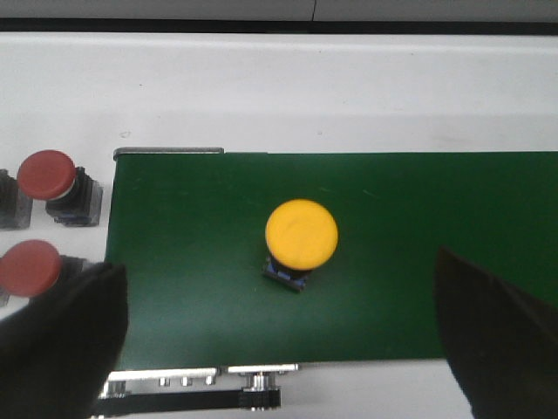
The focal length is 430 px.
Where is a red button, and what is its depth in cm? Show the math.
Position in the image: (31, 265)
Edge pixels: (30, 240), (30, 296)
Span in the image = 296 - 240 = 56 px
True span: about 3.6 cm
Distance = focal length * true span / span in the image = 430 * 3.6 / 56 = 27.6 cm
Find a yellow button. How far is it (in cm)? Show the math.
Position in the image: (301, 229)
Edge pixels: (275, 209), (326, 259)
Span in the image = sqrt((326 - 275)^2 + (259 - 209)^2) = 71 px
True span: about 4.0 cm
Distance = focal length * true span / span in the image = 430 * 4.0 / 71 = 24.2 cm
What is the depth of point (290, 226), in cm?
23.7
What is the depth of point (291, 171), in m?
0.32
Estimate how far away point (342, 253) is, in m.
0.30
